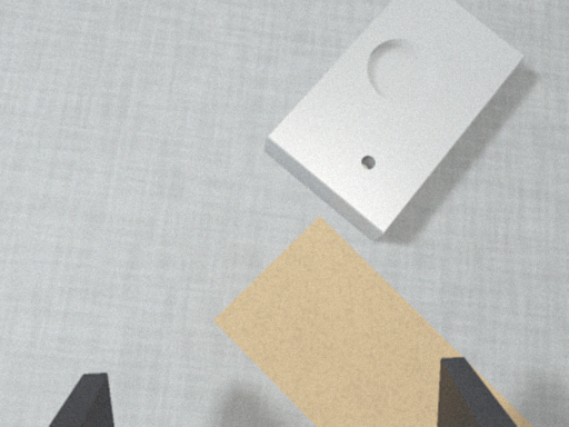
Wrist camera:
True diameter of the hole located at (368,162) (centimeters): 0.5
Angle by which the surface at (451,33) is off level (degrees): 0
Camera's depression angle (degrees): 76
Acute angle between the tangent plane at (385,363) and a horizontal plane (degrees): 11
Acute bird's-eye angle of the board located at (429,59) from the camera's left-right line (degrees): 50
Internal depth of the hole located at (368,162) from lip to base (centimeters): 1.0
